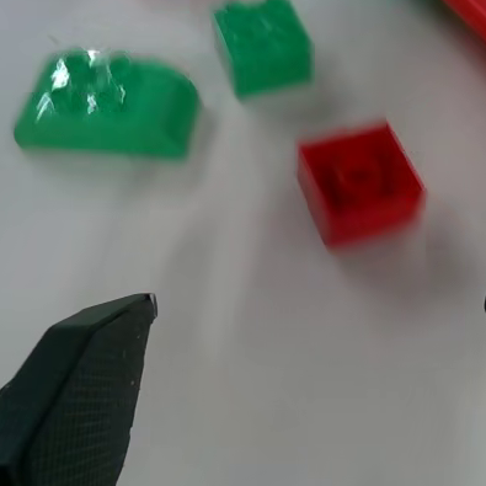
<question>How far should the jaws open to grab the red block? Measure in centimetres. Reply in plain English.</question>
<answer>Approximately 4cm.</answer>
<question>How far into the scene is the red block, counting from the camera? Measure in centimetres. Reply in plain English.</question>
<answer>Approximately 16cm.</answer>
